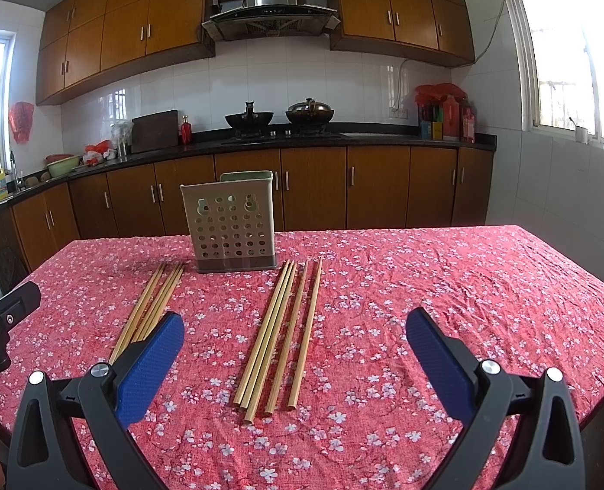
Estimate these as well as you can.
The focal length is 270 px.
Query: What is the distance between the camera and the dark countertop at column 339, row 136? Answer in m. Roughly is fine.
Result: 1.6 metres.
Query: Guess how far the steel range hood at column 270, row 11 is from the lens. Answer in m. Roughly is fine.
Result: 1.1 metres.
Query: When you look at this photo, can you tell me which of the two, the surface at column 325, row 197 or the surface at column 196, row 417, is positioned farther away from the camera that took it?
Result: The surface at column 325, row 197.
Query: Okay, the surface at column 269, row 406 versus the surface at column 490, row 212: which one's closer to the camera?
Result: The surface at column 269, row 406.
